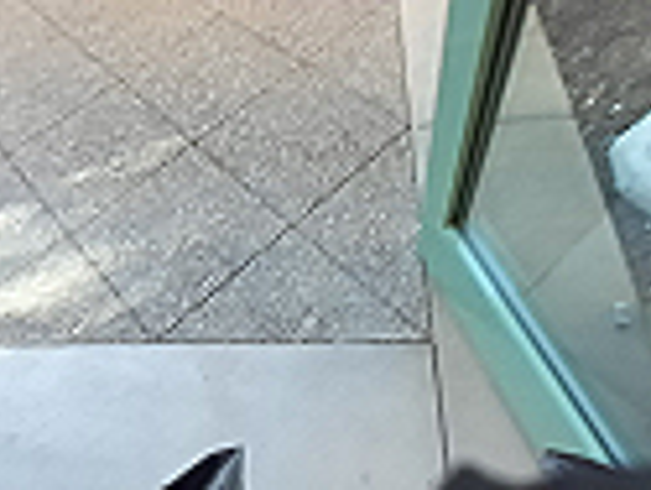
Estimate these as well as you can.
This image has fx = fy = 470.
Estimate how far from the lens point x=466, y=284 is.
90.3 cm
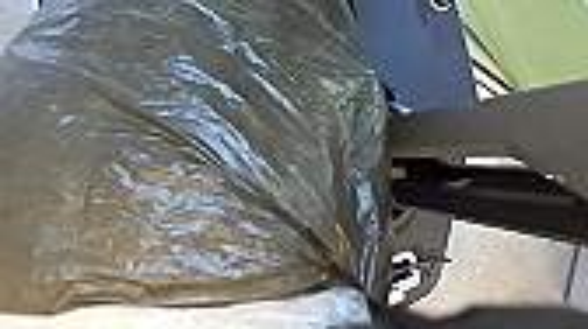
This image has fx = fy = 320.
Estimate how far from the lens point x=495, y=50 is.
101.2 cm
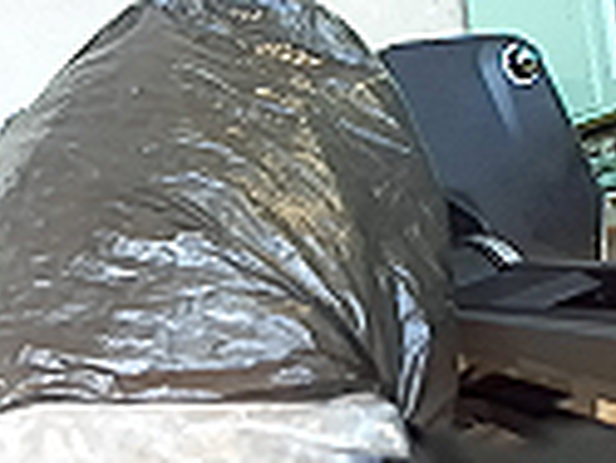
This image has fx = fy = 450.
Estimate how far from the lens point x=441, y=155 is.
52.7 cm
